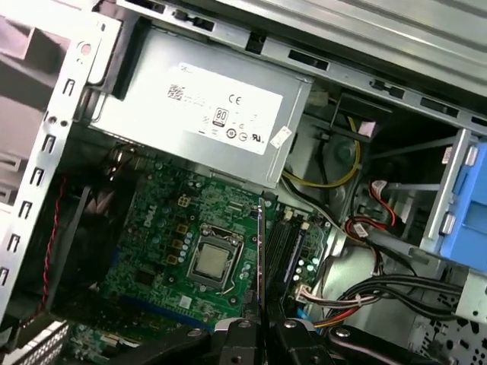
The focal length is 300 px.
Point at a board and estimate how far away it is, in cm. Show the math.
Position in the image: (185, 213)
Edge pixels: (166, 315), (210, 178)
Span in the image = sqrt((210 - 166)**2 + (315 - 178)**2) = 144 px
Actual span ~ 16.3 cm
Distance = focal length * actual span / span in the image = 300 * 16.3 / 144 = 34.0 cm
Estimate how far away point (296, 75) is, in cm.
20.3
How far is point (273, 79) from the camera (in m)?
0.203
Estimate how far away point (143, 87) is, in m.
0.203
